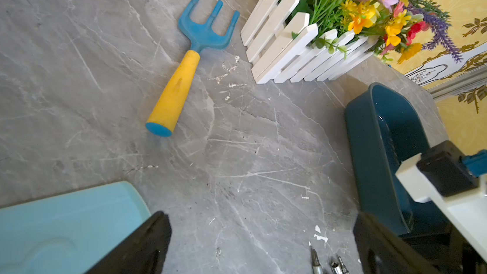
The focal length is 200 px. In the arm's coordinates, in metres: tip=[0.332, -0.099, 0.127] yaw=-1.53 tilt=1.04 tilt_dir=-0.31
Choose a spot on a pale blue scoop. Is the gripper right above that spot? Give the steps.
Pale blue scoop: at (53, 230)
Going straight down, the gripper lands at: (195, 221)
Gap right in the picture ≈ -0.102 m
Gap up in the picture ≈ -0.006 m
Picture right, in the arm's axes = (cos(yaw), sin(yaw)) = (cos(-1.53), sin(-1.53)) = (0.041, -0.999)
Picture up, in the arm's axes = (-sin(yaw), cos(yaw)) = (0.999, 0.041)
Move = gap right × picture right + gap up × picture up = -0.102 × (0.041, -0.999) + (-0.006) × (0.999, 0.041) = (-0.010, 0.102) m
New position = tip + move = (0.332, -0.099) + (-0.010, 0.102) = (0.322, 0.003) m
Length of the move = √((-0.010)² + 0.102²) = 0.102 m
Lined up (within 0.02 m)? 0.102 ≥ 0.02, so no
